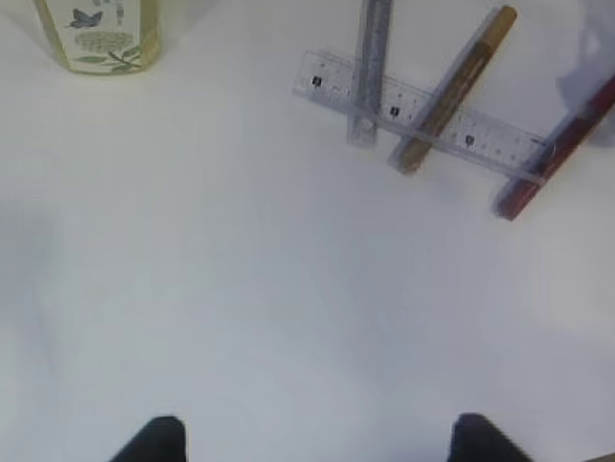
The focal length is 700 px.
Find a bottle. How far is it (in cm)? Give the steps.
Position in the image: (98, 7)
Endpoints: (41, 18), (158, 18)
Apparent size = 158 - 41 = 117 px
True size ≈ 5.6 cm
Depth = focal length · true size / apparent size = 700 · 5.6 / 117 = 33.5 cm
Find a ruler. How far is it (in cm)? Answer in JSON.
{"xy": [477, 138], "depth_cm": 44.0}
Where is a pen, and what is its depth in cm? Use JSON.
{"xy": [571, 135], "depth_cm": 44.9}
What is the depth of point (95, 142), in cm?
39.7
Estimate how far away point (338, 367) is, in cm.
41.2
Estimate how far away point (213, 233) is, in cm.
40.5
